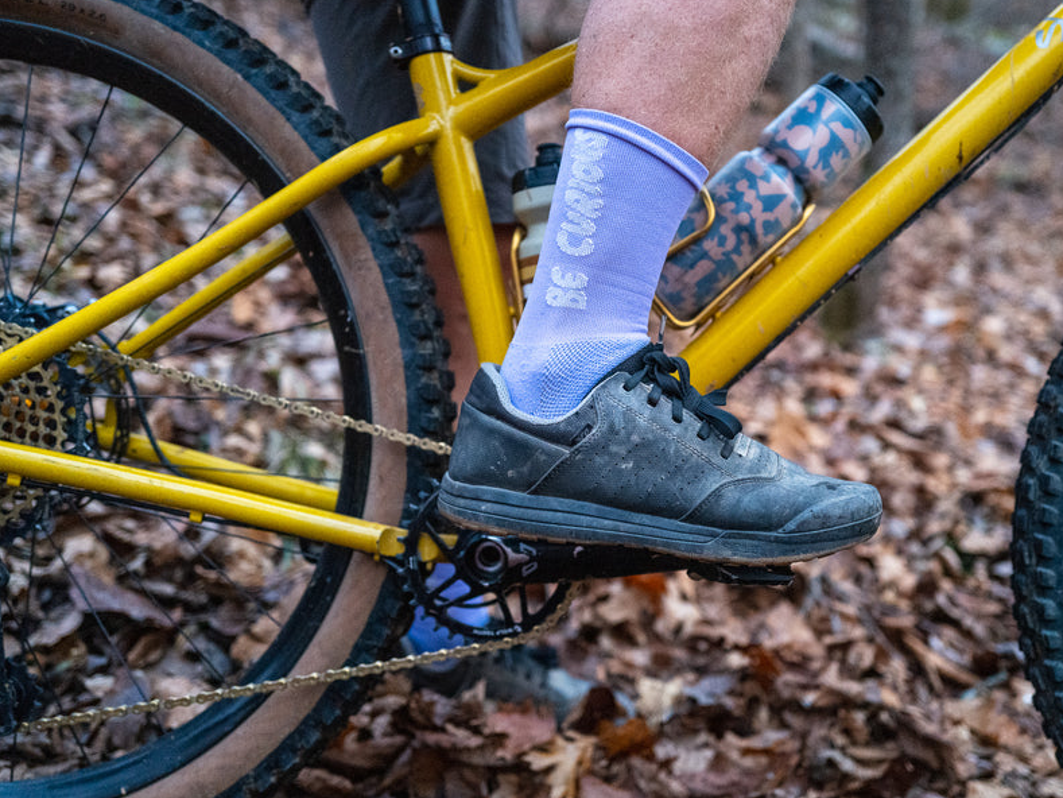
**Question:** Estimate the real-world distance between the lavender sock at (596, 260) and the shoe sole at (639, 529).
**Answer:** ~6.9 in

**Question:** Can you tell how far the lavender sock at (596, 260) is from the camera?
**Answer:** ~25.9 in

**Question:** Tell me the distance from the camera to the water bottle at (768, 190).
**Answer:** ~30.6 in

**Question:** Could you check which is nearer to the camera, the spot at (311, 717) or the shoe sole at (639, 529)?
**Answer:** The shoe sole at (639, 529)

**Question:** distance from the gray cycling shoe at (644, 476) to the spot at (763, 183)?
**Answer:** ~9.9 in

